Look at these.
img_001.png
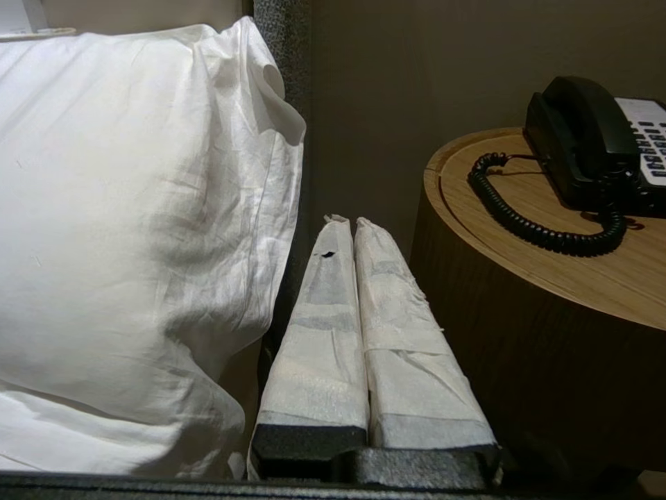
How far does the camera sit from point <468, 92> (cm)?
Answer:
About 69.6 centimetres
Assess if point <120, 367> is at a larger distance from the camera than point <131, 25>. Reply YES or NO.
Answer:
NO
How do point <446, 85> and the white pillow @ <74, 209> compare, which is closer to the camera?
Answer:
The white pillow @ <74, 209>
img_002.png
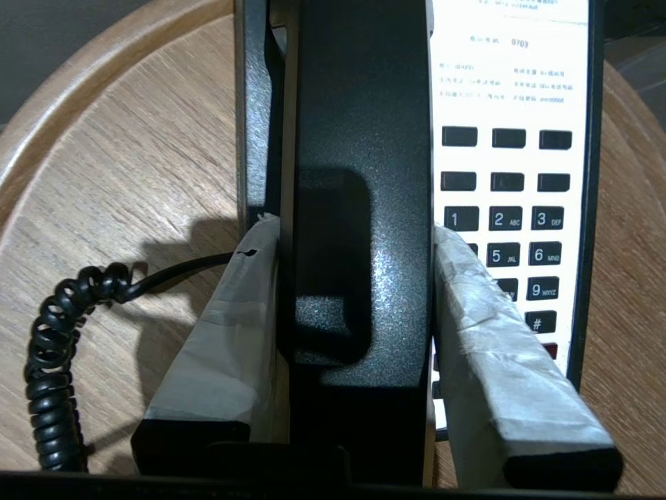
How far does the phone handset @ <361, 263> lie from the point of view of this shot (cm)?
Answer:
About 11.6 centimetres
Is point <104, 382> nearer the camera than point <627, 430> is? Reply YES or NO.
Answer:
YES
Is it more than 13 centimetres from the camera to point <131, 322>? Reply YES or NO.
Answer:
YES
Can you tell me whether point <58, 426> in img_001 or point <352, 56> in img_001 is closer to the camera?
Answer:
Point <58, 426> in img_001
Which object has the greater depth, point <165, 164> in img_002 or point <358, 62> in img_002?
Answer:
Point <165, 164> in img_002
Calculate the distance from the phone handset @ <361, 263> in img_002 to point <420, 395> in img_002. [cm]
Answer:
About 3.7 centimetres
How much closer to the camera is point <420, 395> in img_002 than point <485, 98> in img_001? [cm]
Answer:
58.5 centimetres
